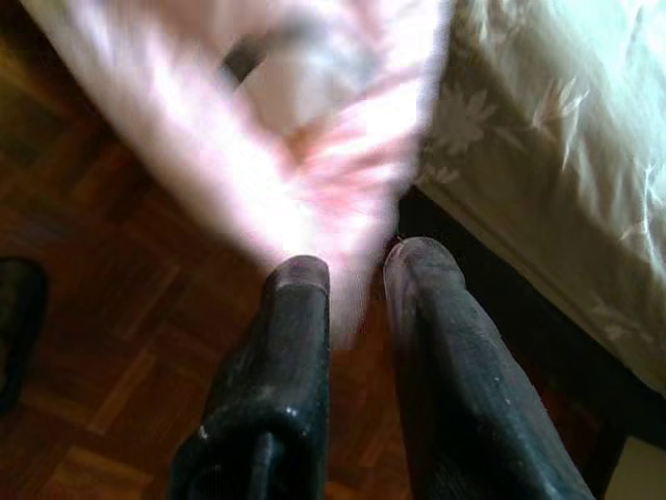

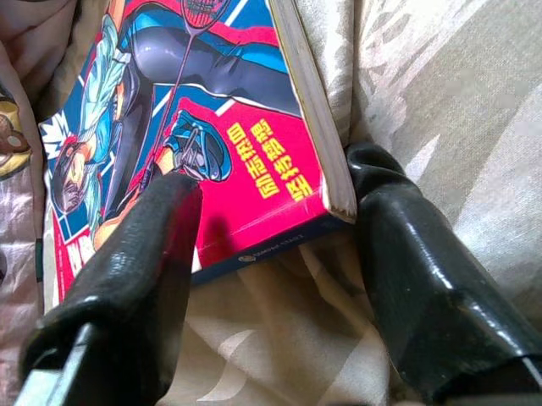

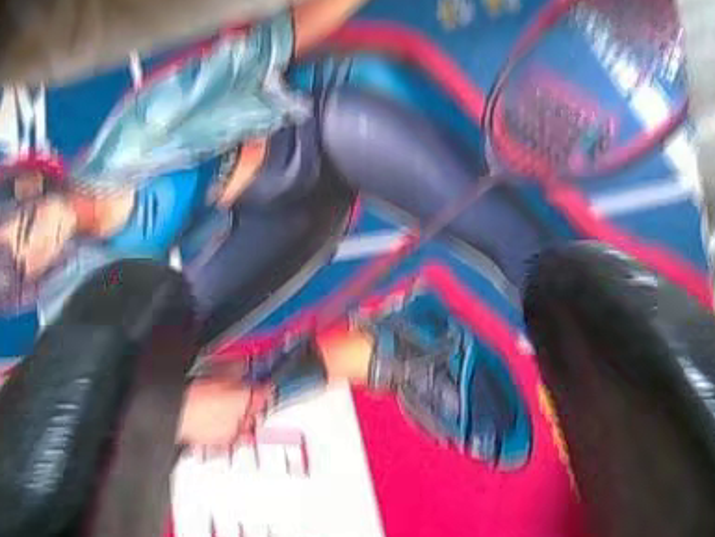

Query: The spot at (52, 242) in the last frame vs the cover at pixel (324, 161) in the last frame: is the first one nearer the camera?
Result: nope
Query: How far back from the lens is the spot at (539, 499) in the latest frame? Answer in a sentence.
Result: It's roughly 11.8 centimeters from the lens.
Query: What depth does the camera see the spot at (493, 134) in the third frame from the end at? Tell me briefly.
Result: Close to 46.4 centimeters.
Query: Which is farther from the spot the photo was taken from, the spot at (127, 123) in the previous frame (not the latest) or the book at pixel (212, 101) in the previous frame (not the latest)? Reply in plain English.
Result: Probably the spot at (127, 123) in the previous frame (not the latest).
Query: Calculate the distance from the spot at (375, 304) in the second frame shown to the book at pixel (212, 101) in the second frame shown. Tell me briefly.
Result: Around 8.5 centimeters, point to point.
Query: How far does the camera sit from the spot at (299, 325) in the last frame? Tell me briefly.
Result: Looks like 15.5 centimeters.
